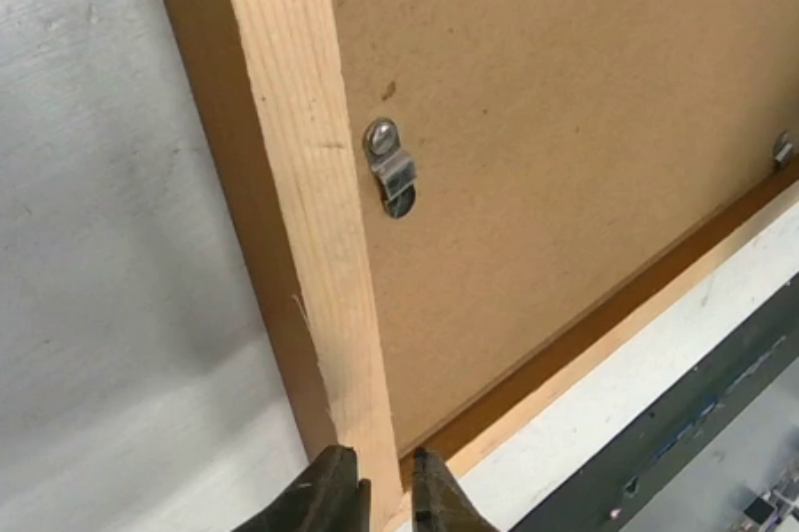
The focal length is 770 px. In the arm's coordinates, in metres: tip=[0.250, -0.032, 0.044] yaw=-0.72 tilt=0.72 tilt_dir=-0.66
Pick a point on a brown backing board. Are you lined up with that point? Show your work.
Brown backing board: pixel (590, 73)
Where the gripper would land if lowered straight down: (324, 404)
Error right in the image ≈ 0.085 m
Error up in the image ≈ 0.040 m
Image right, in the arm's axes = (cos(yaw), sin(yaw)) = (cos(-0.72), sin(-0.72)) = (0.752, -0.659)
Image up, in the arm's axes = (-sin(yaw), cos(yaw)) = (0.659, 0.752)
Move = error right × image right + error up × image up = 0.085 × (0.752, -0.659) + 0.040 × (0.659, 0.752) = (0.090, -0.026) m
Target = tip + move = (0.250, -0.032) + (0.090, -0.026) = (0.340, -0.058) m
Distance to move = √(0.090² + (-0.026)²) = 0.094 m
Lined up (within 0.02 m)? 0.094 ≥ 0.02, so no
